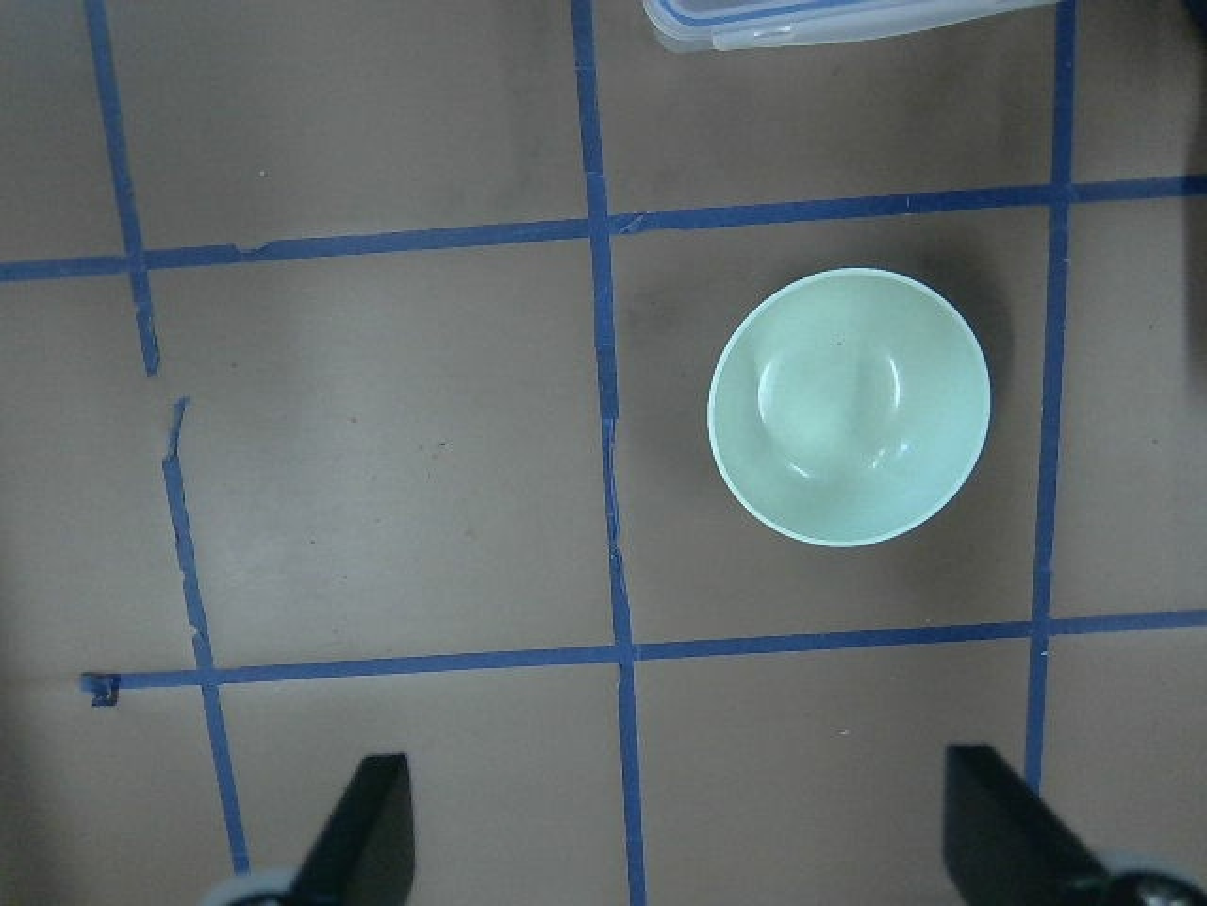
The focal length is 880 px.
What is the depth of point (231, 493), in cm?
49.0
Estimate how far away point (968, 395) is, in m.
0.43
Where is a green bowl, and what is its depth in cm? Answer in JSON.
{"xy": [849, 397], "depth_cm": 47.0}
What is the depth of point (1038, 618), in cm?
50.0
